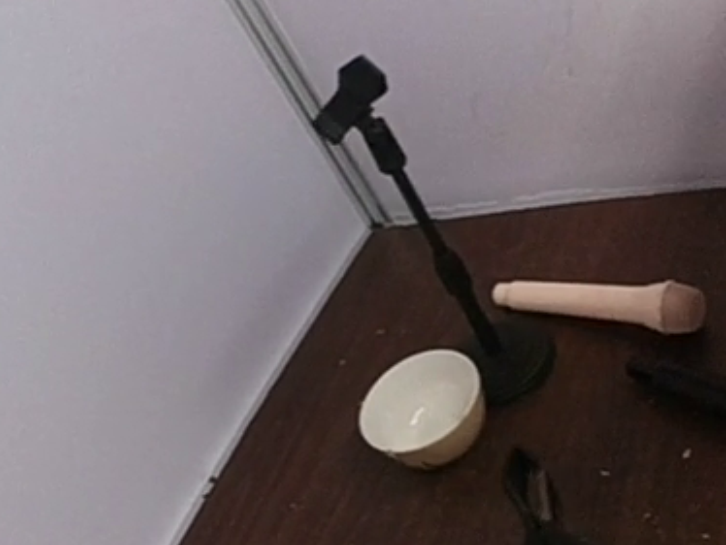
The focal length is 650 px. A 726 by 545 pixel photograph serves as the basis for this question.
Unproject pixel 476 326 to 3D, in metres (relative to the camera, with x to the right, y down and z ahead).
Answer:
(0.106, 0.051, 0.605)

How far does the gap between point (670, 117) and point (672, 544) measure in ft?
1.719

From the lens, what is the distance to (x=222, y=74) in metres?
0.854

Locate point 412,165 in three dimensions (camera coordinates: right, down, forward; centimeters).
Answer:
(7.2, -16.0, 97.3)

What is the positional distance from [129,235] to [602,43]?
592mm

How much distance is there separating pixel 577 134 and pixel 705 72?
19.1cm

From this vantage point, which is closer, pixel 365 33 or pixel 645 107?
pixel 645 107

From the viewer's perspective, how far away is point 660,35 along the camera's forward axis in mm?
664

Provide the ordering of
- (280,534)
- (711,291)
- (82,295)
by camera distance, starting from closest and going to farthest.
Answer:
(711,291) < (280,534) < (82,295)

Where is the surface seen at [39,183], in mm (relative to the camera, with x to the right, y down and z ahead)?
(-350, -104, 651)

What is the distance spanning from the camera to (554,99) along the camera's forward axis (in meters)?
0.788

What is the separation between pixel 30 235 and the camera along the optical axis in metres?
0.637

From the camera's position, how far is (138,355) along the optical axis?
0.720 m

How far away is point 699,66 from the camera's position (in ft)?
2.169

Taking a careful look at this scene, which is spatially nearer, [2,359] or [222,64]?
[2,359]

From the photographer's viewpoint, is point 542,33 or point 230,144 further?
point 230,144

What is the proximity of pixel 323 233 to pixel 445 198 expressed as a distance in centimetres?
19.2

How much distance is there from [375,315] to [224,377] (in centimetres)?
20.7

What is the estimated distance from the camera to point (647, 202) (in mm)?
726

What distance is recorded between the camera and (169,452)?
2.398ft

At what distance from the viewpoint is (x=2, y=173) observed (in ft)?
2.030

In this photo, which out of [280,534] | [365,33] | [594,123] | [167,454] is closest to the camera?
[280,534]

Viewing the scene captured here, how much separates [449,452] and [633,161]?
0.478m
